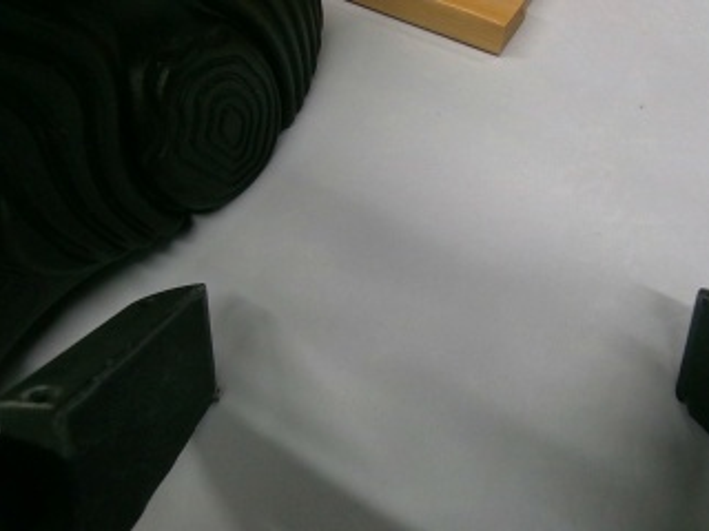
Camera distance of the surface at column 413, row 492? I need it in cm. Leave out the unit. 9.1
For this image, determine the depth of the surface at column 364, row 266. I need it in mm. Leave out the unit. 113
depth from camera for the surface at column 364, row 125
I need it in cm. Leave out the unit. 13.1
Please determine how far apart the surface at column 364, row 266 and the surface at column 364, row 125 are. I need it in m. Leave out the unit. 0.043
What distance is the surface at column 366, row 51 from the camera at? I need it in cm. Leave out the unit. 14.4
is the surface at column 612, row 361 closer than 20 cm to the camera yep
